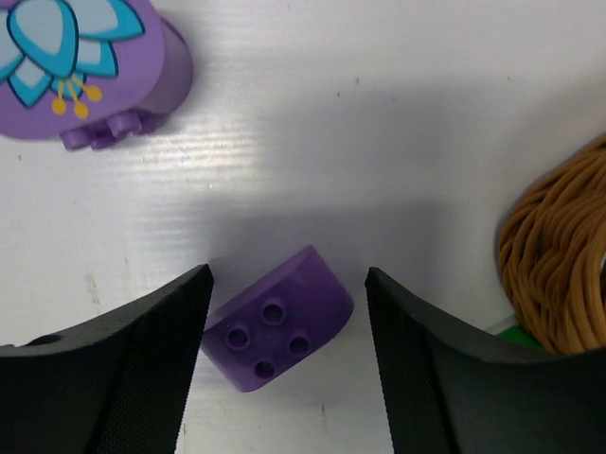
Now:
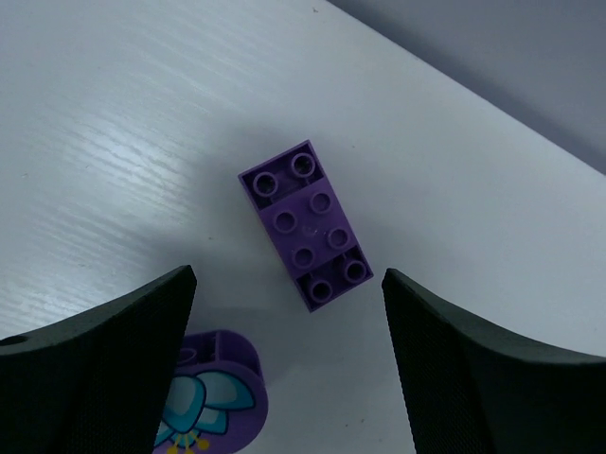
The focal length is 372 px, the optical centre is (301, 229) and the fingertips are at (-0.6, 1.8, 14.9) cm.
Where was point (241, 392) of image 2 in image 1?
[123, 13]
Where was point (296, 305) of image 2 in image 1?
out of view
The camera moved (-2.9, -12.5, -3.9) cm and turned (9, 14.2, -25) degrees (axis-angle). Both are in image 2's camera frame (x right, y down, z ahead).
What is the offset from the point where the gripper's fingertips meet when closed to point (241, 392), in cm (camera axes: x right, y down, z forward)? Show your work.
In image 1: (123, 13)
Lens distortion: small
Corrected for the turn = (123, 13) rotated by (-9, -14.2, 25) degrees = (127, -11)
Shift in y = -11 - 392 = -403 px
Pixels from centre = -11 - 229 = -240 px
Depth = (focal length · move down - pixels from centre · move ahead) / shift = (372 · (-12.5) - (-240) · (-3.9)) / (-403) = (-4650 - 936) / (-403) = -5586 / (-403) = 13.9 cm
Right of the camera = (x - centre x) · depth / focal length = (241 - 301) · 13.9 / 372 = -2.2 cm
Down from the camera = (y - centre y) · depth / focal length = (392 - 229) · 13.9 / 372 = 6.1 cm
Offset = (right, down, depth) - fingertips = (-2.2, 6.1, 13.9) - (-0.6, 1.8, 14.9) = (-1.6, 4.3, -1.0) cm
Between the fingers? no
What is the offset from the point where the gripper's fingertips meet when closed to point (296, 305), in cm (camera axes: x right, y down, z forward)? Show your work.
In image 1: out of view, so can't triangulate
Depth ≈ 16.7 cm
Right of the camera = (x - centre x) · depth / focal length = (296 - 301) · 16.7 / 372 = -0.2 cm
Down from the camera = (y - centre y) · depth / focal length = (305 - 229) · 16.7 / 372 = 3.4 cm
Offset = (right, down, depth) - fingertips = (-0.2, 3.4, 16.7) - (-0.6, 1.8, 14.9) = (0.4, 1.6, 1.8) cm
Between the fingers? no
